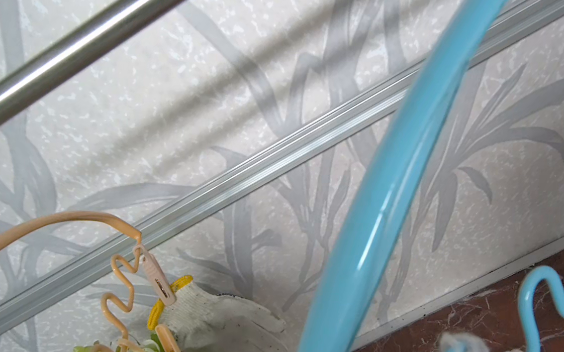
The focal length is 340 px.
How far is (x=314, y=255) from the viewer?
53.5 centimetres

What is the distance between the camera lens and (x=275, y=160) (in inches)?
16.18

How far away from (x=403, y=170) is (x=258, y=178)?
1.185 feet

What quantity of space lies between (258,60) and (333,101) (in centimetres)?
10.1

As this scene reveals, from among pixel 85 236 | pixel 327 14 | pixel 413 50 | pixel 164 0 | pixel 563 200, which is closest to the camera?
pixel 164 0

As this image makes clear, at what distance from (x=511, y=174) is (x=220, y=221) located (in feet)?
1.492

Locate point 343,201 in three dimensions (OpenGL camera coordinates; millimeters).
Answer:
(93, -37, -501)

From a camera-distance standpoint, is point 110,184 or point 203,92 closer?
point 203,92

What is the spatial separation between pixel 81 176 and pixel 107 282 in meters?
0.163

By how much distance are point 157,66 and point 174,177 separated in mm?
126

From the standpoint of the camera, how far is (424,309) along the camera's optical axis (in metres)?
0.591

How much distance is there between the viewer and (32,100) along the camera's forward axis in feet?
0.392

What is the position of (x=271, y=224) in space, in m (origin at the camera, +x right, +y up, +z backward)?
(-0.014, -0.070, -0.502)

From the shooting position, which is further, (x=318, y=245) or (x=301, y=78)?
(x=318, y=245)

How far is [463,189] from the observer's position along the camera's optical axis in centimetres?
51.4

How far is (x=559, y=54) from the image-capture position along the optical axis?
444mm

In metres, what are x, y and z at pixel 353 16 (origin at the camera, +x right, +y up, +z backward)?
(0.082, 0.165, -0.398)

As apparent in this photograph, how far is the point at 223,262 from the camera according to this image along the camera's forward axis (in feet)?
1.705

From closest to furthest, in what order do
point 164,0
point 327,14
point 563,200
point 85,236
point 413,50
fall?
point 164,0 < point 327,14 < point 413,50 < point 85,236 < point 563,200

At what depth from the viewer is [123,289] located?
51.5 centimetres

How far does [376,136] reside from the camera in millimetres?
463

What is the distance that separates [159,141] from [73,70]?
1.068 ft

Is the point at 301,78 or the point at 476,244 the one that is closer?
the point at 301,78
